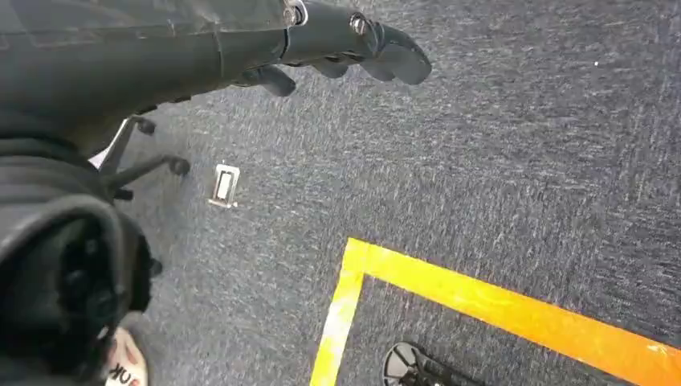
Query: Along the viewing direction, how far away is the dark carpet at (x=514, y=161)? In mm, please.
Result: Roughly 532 millimetres
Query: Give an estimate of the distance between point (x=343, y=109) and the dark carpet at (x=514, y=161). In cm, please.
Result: Roughly 36.8 centimetres
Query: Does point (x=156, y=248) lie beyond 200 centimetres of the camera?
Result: No
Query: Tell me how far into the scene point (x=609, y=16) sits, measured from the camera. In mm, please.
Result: Roughly 482 millimetres
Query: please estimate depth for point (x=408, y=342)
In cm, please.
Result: Roughly 59.2 centimetres
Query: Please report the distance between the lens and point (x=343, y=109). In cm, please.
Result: Roughly 74.8 centimetres
